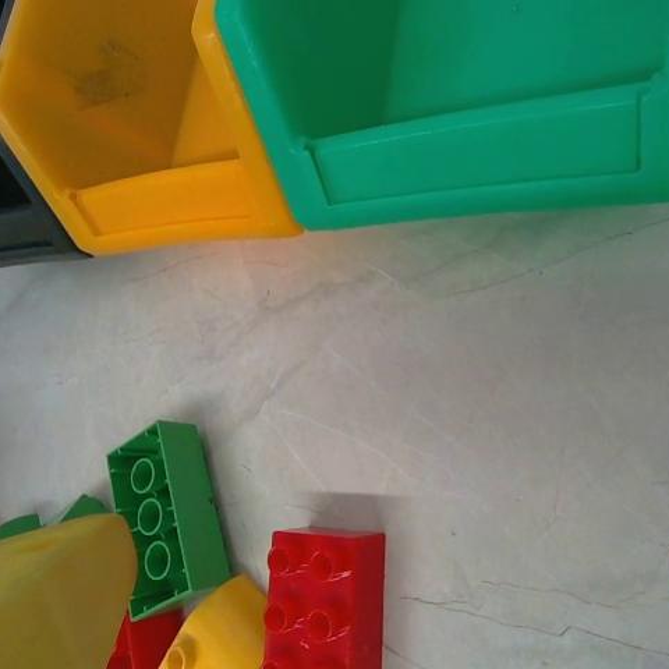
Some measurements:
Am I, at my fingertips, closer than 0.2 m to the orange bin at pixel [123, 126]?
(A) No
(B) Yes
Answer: (A)
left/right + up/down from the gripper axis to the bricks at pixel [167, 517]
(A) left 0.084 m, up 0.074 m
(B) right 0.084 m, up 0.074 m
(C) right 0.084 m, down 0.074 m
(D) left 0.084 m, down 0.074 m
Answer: (D)
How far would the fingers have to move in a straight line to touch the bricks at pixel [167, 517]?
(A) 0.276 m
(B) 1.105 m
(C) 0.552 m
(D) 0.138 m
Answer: (D)
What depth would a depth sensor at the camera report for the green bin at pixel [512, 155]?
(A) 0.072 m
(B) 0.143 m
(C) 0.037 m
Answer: (B)
